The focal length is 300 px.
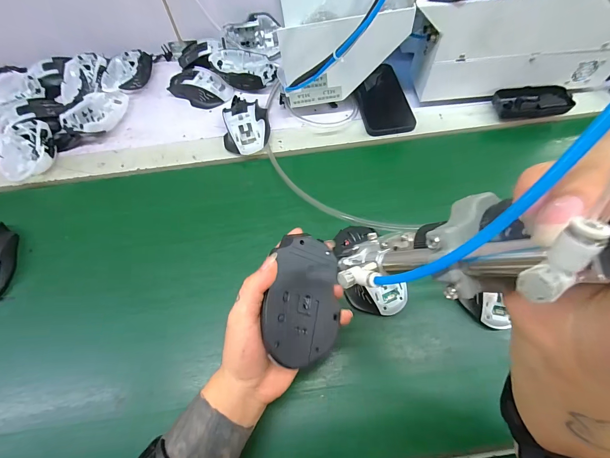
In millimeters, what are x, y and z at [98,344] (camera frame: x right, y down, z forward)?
(-288, 161, 422)

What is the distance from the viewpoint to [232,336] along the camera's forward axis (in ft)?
0.806

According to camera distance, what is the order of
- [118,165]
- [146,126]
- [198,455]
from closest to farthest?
1. [198,455]
2. [118,165]
3. [146,126]

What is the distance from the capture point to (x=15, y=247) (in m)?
0.421

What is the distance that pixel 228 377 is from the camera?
9.88 inches

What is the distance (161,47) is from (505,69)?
0.604 metres

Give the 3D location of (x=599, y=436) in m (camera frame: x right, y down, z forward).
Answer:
(0.133, 0.094, 0.137)

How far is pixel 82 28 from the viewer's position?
550 millimetres

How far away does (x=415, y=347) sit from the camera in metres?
0.343

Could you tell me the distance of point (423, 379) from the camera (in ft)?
1.082

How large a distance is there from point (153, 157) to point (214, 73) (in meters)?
0.187

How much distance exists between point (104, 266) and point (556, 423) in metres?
0.518

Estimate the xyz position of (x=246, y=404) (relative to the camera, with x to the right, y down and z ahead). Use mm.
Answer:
(-50, 148, 256)

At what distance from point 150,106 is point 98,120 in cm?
8.7

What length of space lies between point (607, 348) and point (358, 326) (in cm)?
26.9

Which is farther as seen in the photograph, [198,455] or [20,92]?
[20,92]

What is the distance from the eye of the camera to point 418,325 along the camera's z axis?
13.73 inches

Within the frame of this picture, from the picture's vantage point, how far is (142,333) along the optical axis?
45.8cm

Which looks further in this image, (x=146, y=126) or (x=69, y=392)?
(x=146, y=126)

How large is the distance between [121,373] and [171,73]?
1.727 ft

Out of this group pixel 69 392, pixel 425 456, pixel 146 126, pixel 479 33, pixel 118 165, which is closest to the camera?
pixel 425 456

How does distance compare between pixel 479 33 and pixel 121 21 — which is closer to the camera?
pixel 479 33

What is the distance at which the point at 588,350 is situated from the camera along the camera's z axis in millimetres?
106
